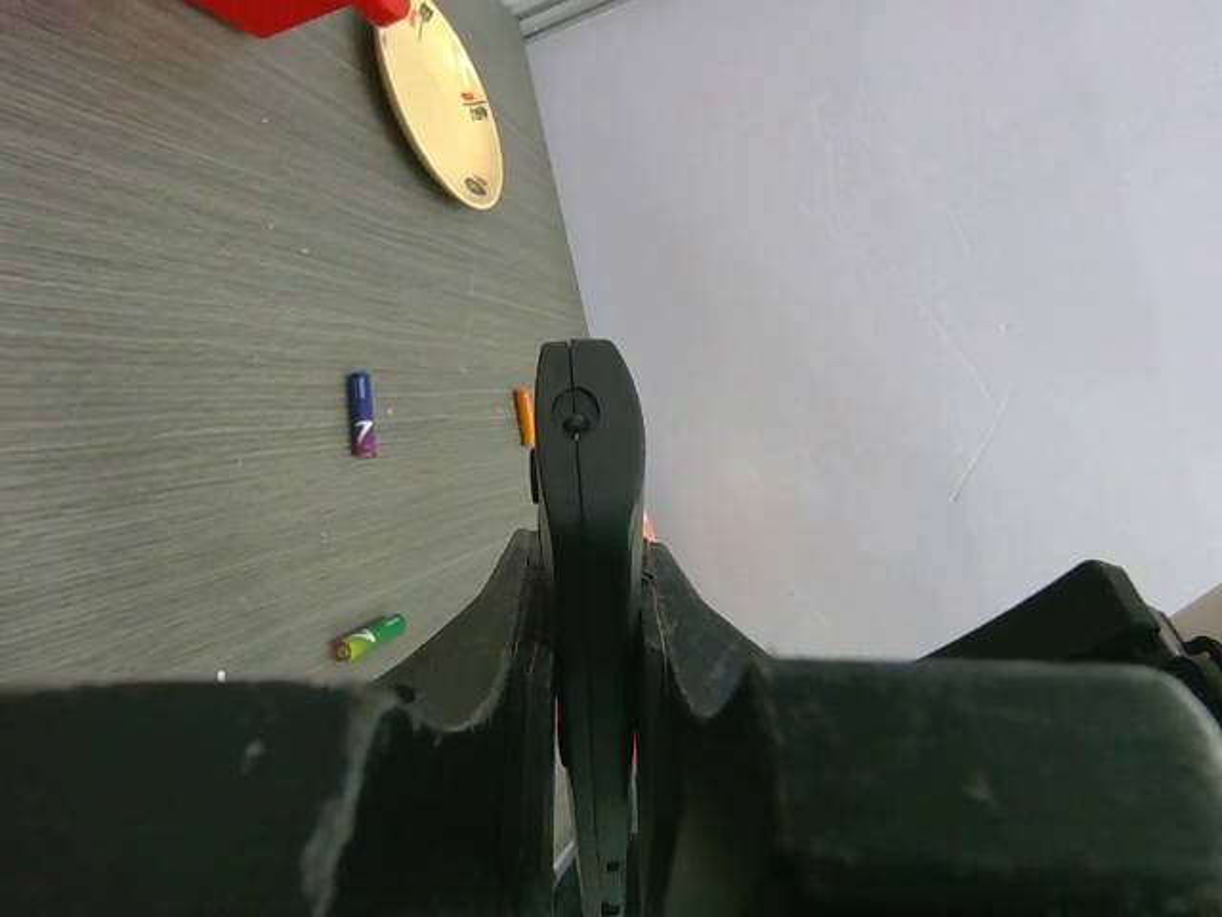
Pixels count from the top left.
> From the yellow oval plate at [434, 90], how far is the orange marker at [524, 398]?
about 22.8 cm
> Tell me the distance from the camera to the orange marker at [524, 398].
about 56.3 cm
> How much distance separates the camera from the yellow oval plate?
about 53.2 cm
